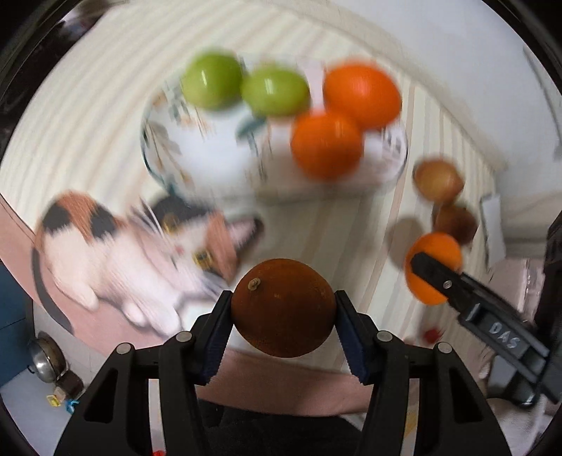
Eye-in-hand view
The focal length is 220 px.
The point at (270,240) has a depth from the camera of 21 cm.
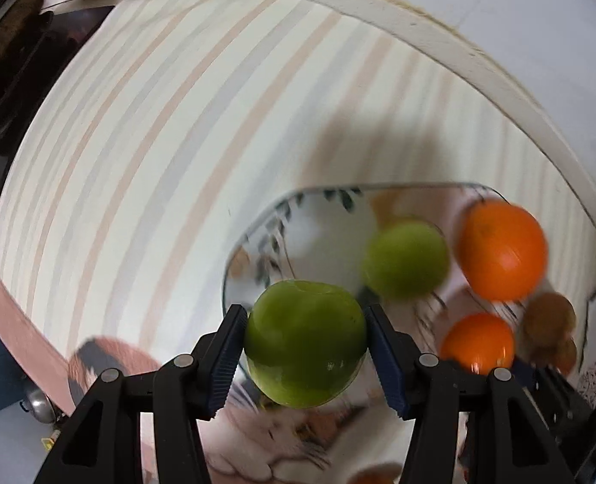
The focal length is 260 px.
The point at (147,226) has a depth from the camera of 19 cm.
